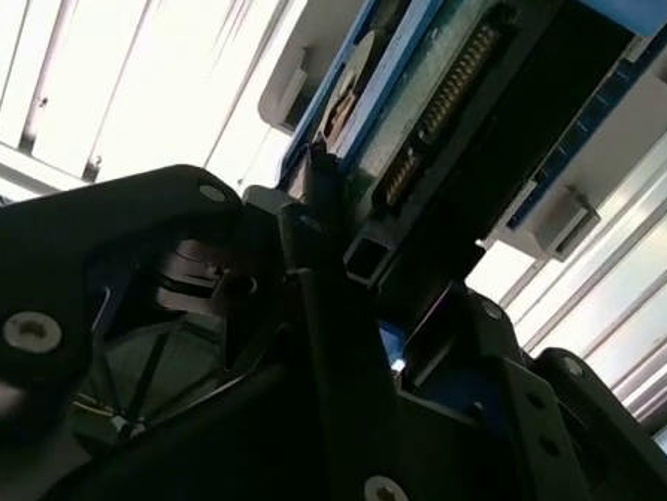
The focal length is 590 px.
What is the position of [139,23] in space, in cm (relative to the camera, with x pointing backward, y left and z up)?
(-31.5, 10.4, 12.2)

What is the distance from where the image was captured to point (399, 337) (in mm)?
128

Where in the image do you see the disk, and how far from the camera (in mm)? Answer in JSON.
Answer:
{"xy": [481, 72], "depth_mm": 105}

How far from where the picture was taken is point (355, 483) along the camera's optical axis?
6.4 centimetres

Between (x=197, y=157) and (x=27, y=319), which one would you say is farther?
(x=197, y=157)

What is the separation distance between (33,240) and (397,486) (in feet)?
0.188

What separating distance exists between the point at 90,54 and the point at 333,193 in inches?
9.68

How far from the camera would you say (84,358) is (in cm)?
6.8

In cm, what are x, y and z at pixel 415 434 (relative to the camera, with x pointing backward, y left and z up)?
(-8.4, -1.2, -2.6)

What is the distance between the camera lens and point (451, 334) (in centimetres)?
12.2

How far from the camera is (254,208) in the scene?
0.386ft

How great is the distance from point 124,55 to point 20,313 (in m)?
0.291

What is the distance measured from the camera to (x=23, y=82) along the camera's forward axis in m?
0.333

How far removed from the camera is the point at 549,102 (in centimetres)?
10.4

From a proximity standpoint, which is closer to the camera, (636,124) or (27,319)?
(27,319)

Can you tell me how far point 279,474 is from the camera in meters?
0.070

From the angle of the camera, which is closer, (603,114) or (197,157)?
(603,114)
